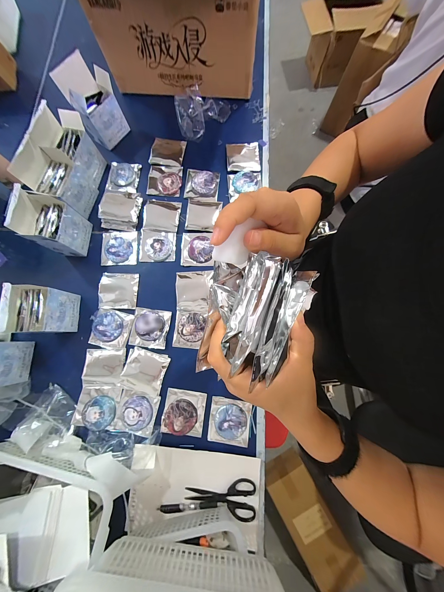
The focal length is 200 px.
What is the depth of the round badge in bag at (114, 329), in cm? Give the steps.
Edges: (91, 317), (131, 327)
Real size parallel to the image plane ≈ 10.4 cm
Size in the image = sqrt((131 - 91)^2 + (327 - 317)^2) = 41 px
Depth = focal length * real size / size in the image = 200 * 10.4 / 41 = 50.7 cm
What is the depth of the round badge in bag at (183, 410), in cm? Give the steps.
Edges: (186, 390), (180, 436)
Real size parallel to the image plane ≈ 10.6 cm
Size in the image = sqrt((186 - 180)^2 + (436 - 390)^2) = 46 px
Depth = focal length * real size / size in the image = 200 * 10.6 / 46 = 46.1 cm
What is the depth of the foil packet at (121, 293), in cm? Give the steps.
Edges: (98, 291), (137, 291)
Real size parallel to the image plane ≈ 10.3 cm
Size in the image = 137 - 98 = 39 px
Depth = focal length * real size / size in the image = 200 * 10.3 / 39 = 52.8 cm
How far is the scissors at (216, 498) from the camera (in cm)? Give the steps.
Edges: (185, 489), (256, 489)
Real size parallel to the image plane ≈ 15.1 cm
Size in the image = 256 - 185 = 71 px
Depth = focal length * real size / size in the image = 200 * 15.1 / 71 = 42.5 cm
